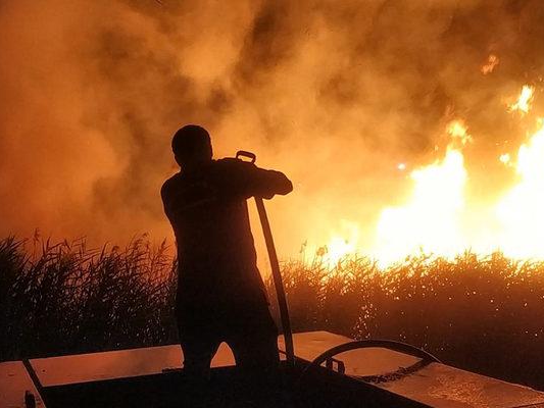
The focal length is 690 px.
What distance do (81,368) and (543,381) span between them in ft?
13.2

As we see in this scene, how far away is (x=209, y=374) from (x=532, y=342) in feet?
13.1

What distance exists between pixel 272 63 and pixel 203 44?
1309 mm

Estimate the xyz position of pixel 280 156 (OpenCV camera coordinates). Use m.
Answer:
(0.15, -0.85, 12.45)

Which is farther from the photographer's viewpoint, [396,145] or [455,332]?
[396,145]

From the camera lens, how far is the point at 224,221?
3262 mm

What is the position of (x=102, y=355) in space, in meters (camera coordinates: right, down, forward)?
(-0.94, 0.84, 3.85)

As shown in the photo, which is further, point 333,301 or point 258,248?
point 258,248

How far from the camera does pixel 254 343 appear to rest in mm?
3285

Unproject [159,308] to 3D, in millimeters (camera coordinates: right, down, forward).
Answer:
(-1016, 947, 6287)

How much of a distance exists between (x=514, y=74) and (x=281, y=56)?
484 cm

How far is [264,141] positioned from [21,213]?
14.0 feet

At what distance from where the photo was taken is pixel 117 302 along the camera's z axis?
6187 mm

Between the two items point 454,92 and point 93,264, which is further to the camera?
point 454,92

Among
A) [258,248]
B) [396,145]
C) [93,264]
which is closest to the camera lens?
[93,264]

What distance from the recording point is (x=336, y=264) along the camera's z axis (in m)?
7.39

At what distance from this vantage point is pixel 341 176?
41.6 ft

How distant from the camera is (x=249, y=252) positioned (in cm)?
332

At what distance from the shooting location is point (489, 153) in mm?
14115

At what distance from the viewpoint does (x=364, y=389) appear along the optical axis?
3.08m

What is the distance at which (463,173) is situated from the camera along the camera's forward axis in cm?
1214

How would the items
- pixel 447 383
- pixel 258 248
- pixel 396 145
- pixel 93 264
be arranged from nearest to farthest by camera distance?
pixel 447 383 → pixel 93 264 → pixel 258 248 → pixel 396 145

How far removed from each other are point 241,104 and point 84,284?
22.9ft
